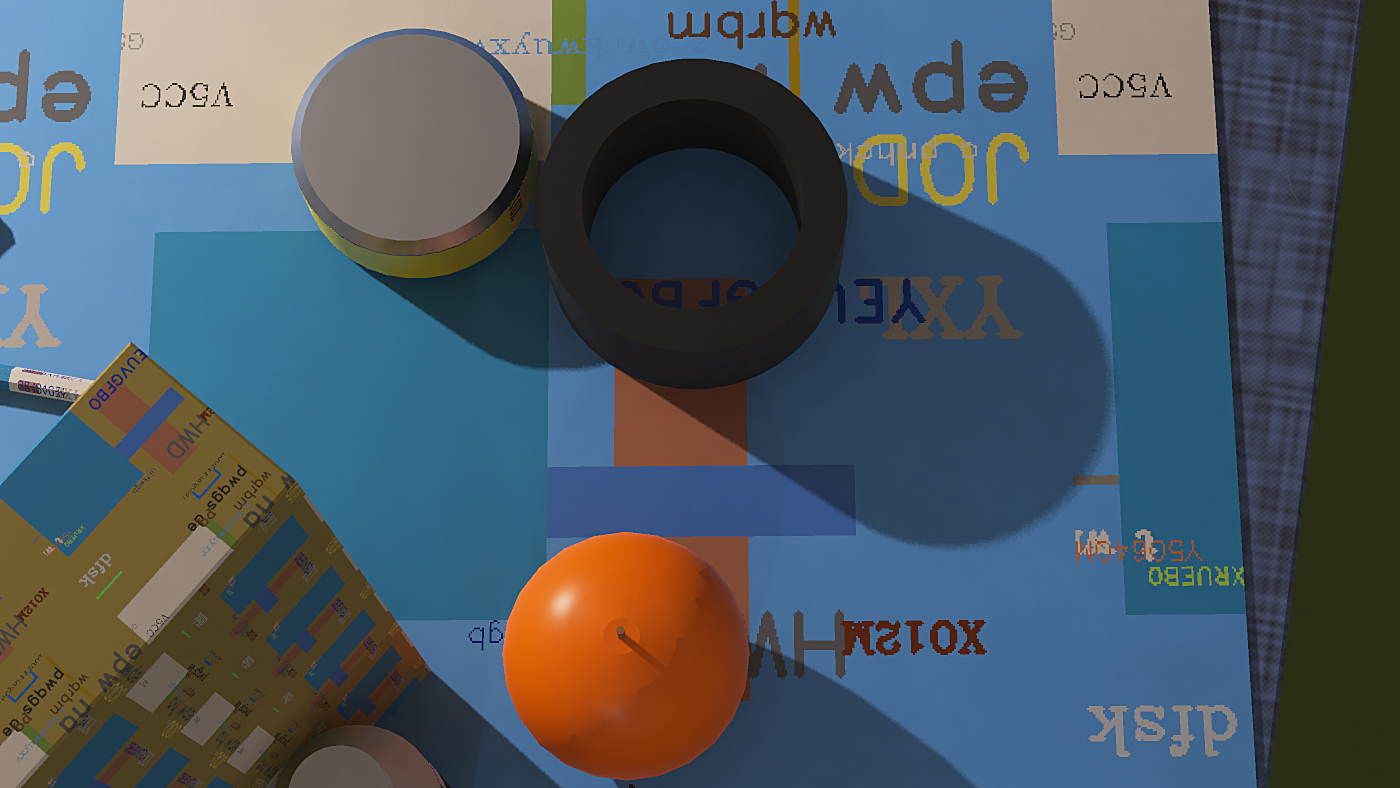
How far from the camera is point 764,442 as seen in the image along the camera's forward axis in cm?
91.3

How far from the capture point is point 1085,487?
90.8 cm

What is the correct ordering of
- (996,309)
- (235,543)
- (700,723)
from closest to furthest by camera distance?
1. (235,543)
2. (700,723)
3. (996,309)

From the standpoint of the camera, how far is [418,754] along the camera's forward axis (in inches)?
31.61

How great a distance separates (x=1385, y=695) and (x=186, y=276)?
96.5 centimetres

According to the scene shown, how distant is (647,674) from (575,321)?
0.484ft

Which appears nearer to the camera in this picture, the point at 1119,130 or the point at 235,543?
the point at 235,543

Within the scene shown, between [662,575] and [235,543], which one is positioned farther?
[662,575]

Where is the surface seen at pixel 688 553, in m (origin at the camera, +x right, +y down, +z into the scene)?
(-0.004, 0.052, 0.849)

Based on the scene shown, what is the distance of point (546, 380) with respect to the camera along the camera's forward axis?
0.920 m

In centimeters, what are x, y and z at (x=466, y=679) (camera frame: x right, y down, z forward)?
(-8.0, 9.8, 89.3)

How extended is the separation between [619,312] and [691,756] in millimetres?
151

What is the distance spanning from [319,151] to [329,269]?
0.047 m

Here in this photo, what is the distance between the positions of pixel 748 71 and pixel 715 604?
0.191m

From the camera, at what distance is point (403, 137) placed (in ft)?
2.978

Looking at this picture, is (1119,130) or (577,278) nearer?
(577,278)

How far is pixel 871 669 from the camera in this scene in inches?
35.11

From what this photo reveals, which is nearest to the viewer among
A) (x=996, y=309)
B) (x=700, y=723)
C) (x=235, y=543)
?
(x=235, y=543)

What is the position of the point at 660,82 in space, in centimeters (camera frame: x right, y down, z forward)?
(-1.4, -10.8, 89.8)

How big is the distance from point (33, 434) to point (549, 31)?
23.6 centimetres

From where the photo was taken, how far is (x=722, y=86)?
2.944 feet

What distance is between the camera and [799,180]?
893 millimetres

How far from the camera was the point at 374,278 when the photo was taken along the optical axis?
931 mm
